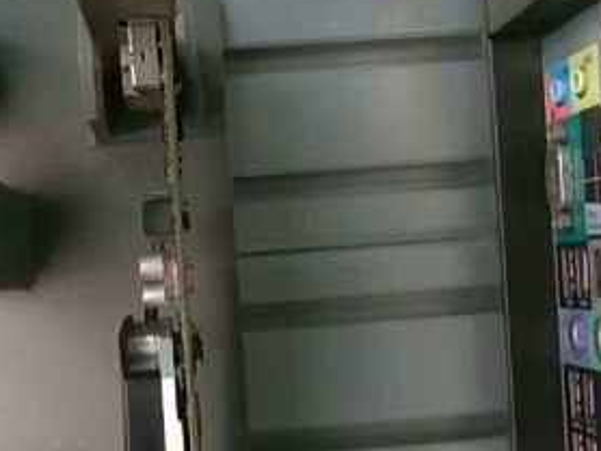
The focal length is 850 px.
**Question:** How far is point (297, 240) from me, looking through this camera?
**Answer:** Estimated at 267 mm.

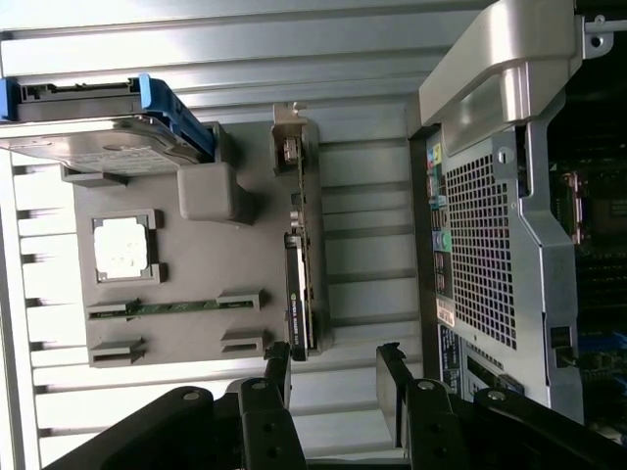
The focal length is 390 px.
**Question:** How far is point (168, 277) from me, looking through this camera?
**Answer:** Estimated at 345 mm.

